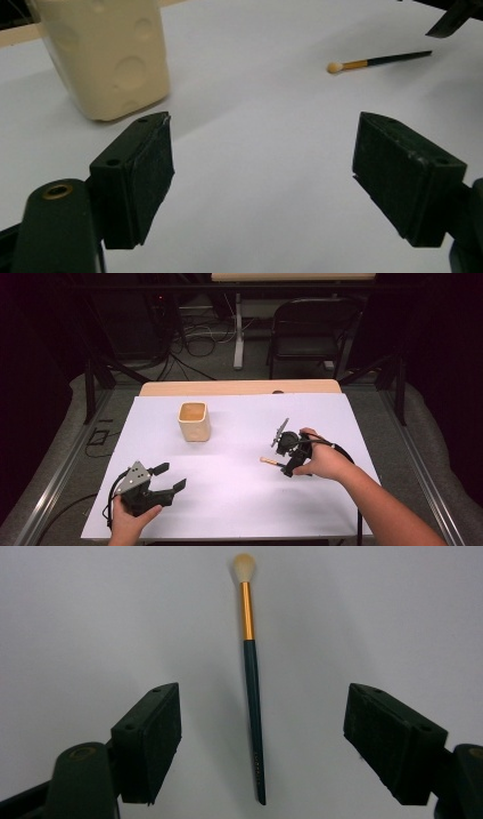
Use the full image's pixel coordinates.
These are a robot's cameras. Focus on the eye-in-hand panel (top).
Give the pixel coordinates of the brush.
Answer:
[378,59]

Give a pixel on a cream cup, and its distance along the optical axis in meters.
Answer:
(98, 38), 0.199 meters

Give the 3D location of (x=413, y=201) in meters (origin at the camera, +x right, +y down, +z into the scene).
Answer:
(0.047, 0.018, 0.077)

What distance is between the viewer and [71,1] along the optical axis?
17.7 centimetres

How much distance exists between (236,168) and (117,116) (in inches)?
4.52

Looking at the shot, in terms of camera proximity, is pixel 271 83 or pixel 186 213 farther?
pixel 271 83

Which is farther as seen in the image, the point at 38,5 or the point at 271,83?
the point at 271,83

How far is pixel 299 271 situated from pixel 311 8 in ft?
1.376

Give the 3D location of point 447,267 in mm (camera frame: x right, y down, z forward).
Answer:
(129, 82, 176)

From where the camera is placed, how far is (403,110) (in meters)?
0.285

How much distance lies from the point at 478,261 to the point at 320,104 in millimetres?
232

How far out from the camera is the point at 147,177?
83 mm

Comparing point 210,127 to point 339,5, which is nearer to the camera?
point 210,127

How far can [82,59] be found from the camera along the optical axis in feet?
0.665

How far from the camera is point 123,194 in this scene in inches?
2.81

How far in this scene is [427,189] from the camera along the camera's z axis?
0.073 meters

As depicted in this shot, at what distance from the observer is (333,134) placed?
0.256 m

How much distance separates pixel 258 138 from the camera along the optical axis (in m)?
0.249

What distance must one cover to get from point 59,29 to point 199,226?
0.521 feet
